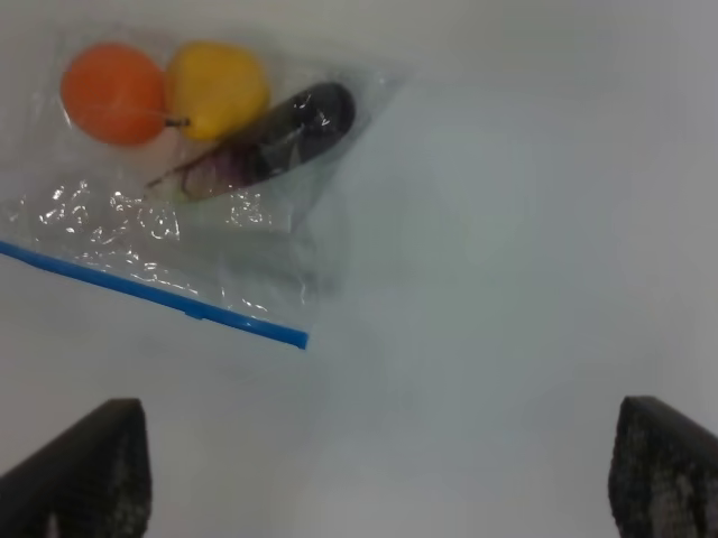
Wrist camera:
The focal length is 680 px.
Operator: Point to the bag.
Robot: column 147, row 223
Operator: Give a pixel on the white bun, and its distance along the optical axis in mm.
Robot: The camera can't see the white bun from here.
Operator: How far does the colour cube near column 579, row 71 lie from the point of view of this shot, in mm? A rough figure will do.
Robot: I can't tell, because I don't see any colour cube.
